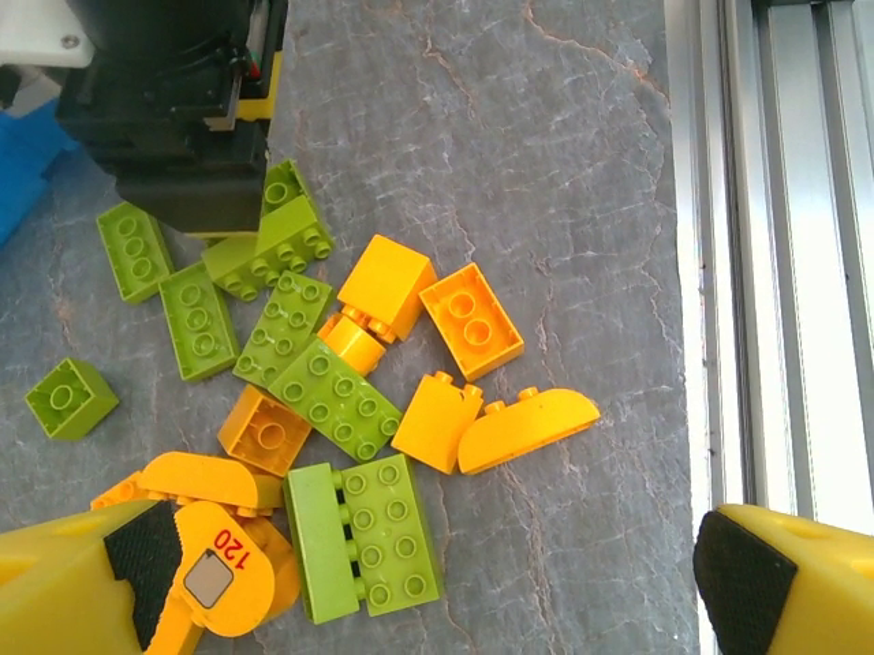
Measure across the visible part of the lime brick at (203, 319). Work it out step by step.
Real size ≈ 3.4 cm
Edges: (169, 330), (227, 312)
Size in the image = √((227 − 169)² + (330 − 312)²) = 61 px
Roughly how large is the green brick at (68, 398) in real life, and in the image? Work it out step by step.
Real size ≈ 3.7 cm
Edges: (46, 375), (93, 425)
Size in the image = √((93 − 46)² + (425 − 375)²) = 69 px
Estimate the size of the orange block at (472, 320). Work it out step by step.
Real size ≈ 4.9 cm
Edges: (447, 278), (498, 365)
Size in the image = √((498 − 447)² + (365 − 278)²) = 101 px
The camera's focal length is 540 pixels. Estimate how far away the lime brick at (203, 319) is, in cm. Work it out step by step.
Depth = focal length × real size ÷ size in the image = 540 × 3.4 ÷ 61 = 30.1 cm
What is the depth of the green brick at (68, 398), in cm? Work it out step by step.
Depth = focal length × real size ÷ size in the image = 540 × 3.7 ÷ 69 = 29.0 cm
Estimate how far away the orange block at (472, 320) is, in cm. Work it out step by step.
Depth = focal length × real size ÷ size in the image = 540 × 4.9 ÷ 101 = 26.2 cm
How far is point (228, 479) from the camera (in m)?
0.244
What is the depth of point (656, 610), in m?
0.228
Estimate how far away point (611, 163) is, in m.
0.292
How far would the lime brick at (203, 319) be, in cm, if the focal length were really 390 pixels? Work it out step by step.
Depth = focal length × real size ÷ size in the image = 390 × 3.4 ÷ 61 = 21.7 cm
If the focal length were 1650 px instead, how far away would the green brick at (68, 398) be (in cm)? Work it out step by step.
Depth = focal length × real size ÷ size in the image = 1650 × 3.7 ÷ 69 = 88.5 cm
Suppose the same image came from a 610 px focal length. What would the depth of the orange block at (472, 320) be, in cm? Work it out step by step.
Depth = focal length × real size ÷ size in the image = 610 × 4.9 ÷ 101 = 29.6 cm
